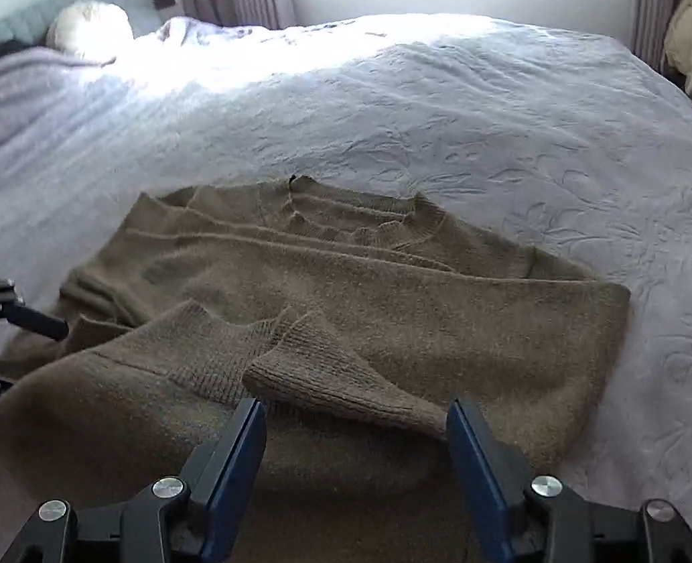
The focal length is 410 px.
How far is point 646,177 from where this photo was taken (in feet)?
0.973

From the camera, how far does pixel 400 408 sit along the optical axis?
0.472 feet

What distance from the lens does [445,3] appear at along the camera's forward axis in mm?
1412

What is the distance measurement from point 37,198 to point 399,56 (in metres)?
0.698

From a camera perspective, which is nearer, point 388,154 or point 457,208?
point 457,208

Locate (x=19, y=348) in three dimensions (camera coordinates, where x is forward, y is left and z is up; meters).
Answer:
(0.252, 0.265, -0.049)

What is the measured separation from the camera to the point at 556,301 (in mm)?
214

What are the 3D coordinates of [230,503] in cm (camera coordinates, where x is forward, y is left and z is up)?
(7.7, 2.5, -4.7)

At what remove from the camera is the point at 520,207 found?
0.297m

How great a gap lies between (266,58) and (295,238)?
846mm

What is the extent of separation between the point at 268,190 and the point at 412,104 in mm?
237

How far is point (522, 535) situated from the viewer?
0.062 m

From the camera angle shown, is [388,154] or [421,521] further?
[388,154]

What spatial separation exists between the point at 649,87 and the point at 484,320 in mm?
690

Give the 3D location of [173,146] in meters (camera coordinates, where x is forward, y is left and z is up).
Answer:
(0.540, 0.251, 0.198)

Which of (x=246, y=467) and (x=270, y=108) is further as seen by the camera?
(x=270, y=108)

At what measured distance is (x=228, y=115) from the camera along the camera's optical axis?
59.5cm

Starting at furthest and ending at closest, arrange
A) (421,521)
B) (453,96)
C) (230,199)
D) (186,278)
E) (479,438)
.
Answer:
1. (453,96)
2. (230,199)
3. (186,278)
4. (421,521)
5. (479,438)

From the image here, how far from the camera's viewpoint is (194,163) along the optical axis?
47.6cm

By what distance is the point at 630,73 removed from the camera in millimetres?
589

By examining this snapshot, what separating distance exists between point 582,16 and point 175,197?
5.559 ft

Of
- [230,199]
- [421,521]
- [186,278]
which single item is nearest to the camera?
[421,521]

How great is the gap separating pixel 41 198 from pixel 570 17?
1.812 m
